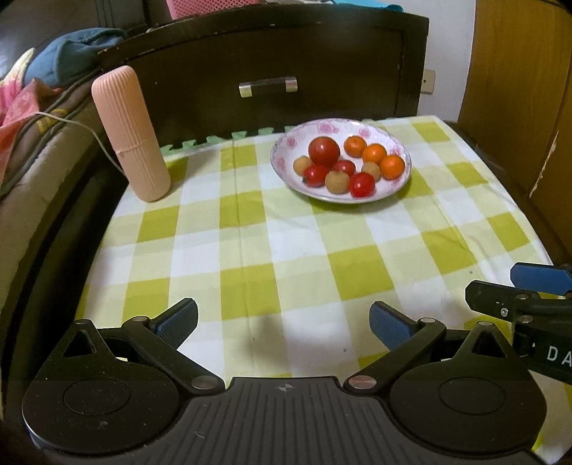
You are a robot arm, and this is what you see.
the big red tomato at (322, 149) width estimate - 4 cm.
3D dist the white flowered plate at (292, 144) to the big red tomato at (322, 149) - 6 cm.
the tall pink ribbed container distance from lens - 22 cm.
depth to the big red tomato at (322, 149) - 33 cm.
